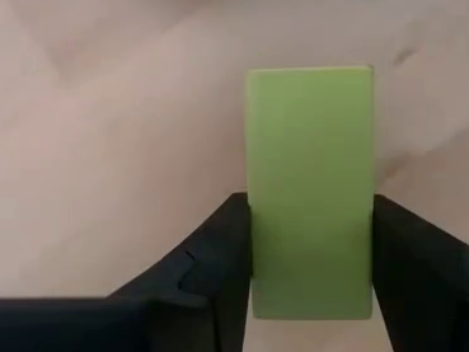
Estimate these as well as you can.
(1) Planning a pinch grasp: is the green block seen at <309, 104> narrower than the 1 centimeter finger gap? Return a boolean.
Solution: False
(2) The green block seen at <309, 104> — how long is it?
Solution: It measures roughly 5.8 centimeters.
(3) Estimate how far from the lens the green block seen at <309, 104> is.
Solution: Close to 9.1 centimeters.
